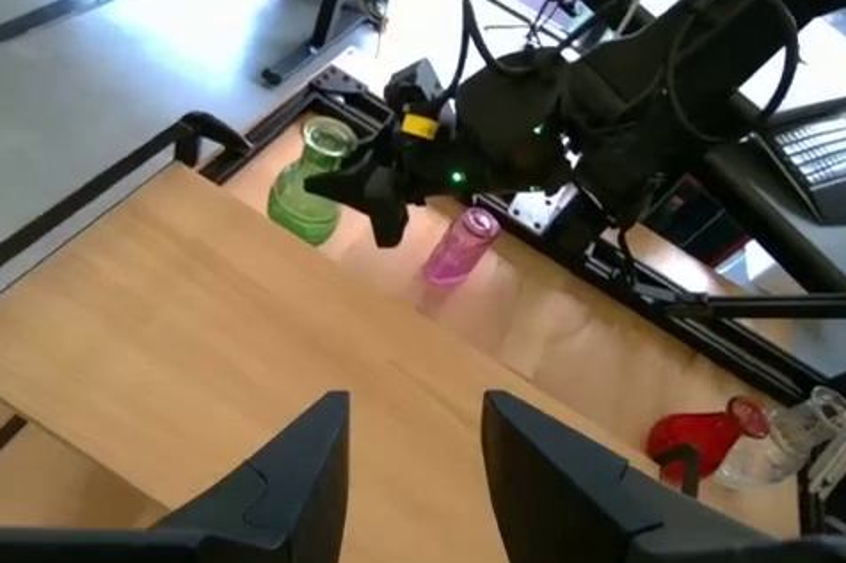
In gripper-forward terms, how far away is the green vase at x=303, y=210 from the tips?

Estimated 43.9 cm.

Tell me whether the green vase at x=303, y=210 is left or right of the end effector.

left

